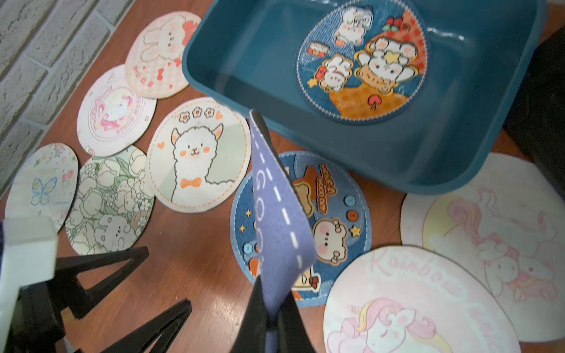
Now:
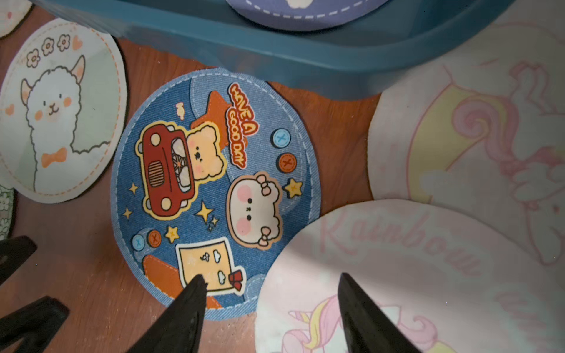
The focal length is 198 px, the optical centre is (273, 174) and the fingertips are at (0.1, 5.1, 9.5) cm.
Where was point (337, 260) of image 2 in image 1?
[380, 277]
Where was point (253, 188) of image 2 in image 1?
[330, 227]
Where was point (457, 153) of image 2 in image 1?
[449, 228]
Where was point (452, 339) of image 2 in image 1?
[444, 333]
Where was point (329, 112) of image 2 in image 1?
[379, 191]
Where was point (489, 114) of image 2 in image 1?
[466, 210]
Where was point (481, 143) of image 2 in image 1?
[462, 225]
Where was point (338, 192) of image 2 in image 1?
[382, 238]
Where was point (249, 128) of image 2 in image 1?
[330, 191]
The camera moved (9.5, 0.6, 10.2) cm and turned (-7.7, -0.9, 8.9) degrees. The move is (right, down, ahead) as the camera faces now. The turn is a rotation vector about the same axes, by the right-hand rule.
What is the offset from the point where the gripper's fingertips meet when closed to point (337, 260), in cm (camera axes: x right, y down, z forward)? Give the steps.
Same point in image 1: (380, 277)
Lens distortion: small
Without the rotation = (380, 277) rotated by (7.7, 0.9, -8.9) degrees = (390, 229)
Shift in x = 390 - 337 = 53 px
Pixels from centre = 390 - 273 = 117 px
Depth = (focal length · move right - pixels from centre · move ahead) / shift = (198 · 9.5 - 117 · 10.2) / 53 = (1881 - 1193.4) / 53 = 687.6 / 53 = 13.0 cm
Right of the camera ≈ 4.2 cm
Down from the camera ≈ 5.3 cm
From the fingertips = (right, down, depth) - fingertips = (4.2, 5.3, 13.0) - (0.1, 5.1, 9.5) = (4.1, 0.2, 3.5) cm
Between the fingers? no
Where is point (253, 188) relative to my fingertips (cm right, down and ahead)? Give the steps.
Same point in image 1: (330, 227)
Lens distortion: small
Without the rotation = (330, 227) rotated by (7.7, 0.9, -8.9) degrees = (337, 190)
Shift in x = 337 - 253 = 84 px
Pixels from centre = 337 - 273 = 64 px
Depth = (focal length · move right - pixels from centre · move ahead) / shift = (198 · 9.5 - 64 · 10.2) / 84 = (1881 - 652.8) / 84 = 1228.2 / 84 = 14.6 cm
Right of the camera = (x - centre x) · depth / focal length = (253 - 273) · 14.6 / 198 = -1.5 cm
Down from the camera = (y - centre y) · depth / focal length = (188 - 174) · 14.6 / 198 = 1.0 cm
From the fingertips = (right, down, depth) - fingertips = (-1.5, 1.0, 14.6) - (0.1, 5.1, 9.5) = (-1.6, -4.1, 5.1) cm
Between the fingers? no
